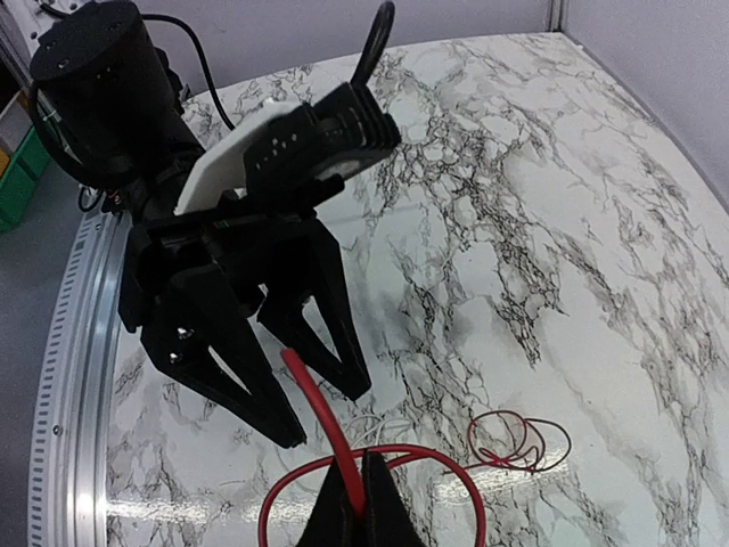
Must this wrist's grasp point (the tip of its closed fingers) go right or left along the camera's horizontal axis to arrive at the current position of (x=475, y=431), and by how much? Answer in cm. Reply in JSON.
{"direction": "right", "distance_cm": 8.7}

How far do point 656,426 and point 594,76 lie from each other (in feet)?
1.659

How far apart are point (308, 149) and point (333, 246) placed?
0.082 m

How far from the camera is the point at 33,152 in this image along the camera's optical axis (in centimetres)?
56.8

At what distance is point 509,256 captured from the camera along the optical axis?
1.103ft

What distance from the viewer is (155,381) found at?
32.3 centimetres

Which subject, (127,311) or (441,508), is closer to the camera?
(127,311)

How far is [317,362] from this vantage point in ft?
0.646

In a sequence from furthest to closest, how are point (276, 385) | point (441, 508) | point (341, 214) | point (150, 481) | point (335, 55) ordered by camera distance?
1. point (335, 55)
2. point (341, 214)
3. point (150, 481)
4. point (441, 508)
5. point (276, 385)

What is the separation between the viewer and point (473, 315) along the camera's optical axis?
31.3 cm

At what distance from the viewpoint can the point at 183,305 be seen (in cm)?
13.7

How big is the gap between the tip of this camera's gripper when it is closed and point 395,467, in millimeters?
190

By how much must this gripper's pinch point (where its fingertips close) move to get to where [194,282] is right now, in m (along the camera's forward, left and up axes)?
(0.042, 0.060, 0.048)

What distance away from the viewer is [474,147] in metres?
0.420

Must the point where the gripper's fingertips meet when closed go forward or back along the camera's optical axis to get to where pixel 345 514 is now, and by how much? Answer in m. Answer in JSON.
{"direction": "back", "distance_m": 0.027}

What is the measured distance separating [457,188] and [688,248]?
0.261m

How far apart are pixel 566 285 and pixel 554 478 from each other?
0.537ft

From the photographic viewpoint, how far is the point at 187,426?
0.970 ft

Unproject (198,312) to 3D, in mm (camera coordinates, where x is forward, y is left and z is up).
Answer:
(135, 57, -15)

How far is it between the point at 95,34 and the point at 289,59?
59.2 centimetres

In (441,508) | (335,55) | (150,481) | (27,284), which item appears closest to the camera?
(441,508)

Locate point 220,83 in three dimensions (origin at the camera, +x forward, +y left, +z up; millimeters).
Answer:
(655, 254, 352)

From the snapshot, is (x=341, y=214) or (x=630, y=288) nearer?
(x=630, y=288)

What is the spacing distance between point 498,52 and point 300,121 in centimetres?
57.5

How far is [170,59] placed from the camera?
59.9cm

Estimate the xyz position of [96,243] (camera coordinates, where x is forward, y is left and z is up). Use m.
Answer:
(0.445, 0.345, 0.037)

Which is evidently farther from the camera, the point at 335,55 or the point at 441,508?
the point at 335,55
